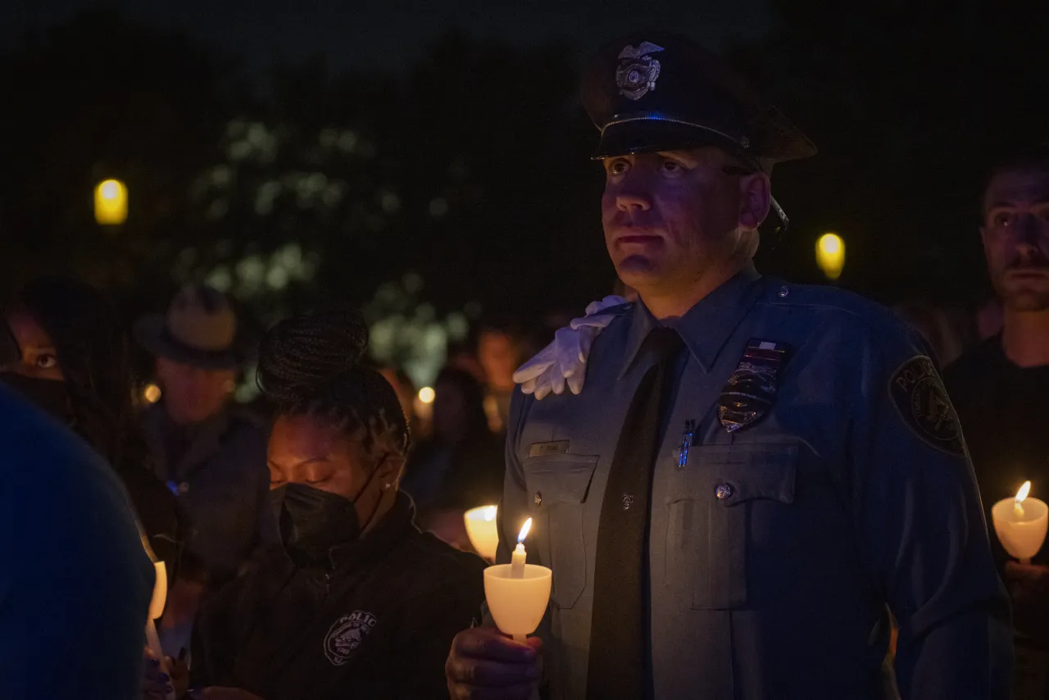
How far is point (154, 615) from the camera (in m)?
3.500
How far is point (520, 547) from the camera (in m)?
2.682
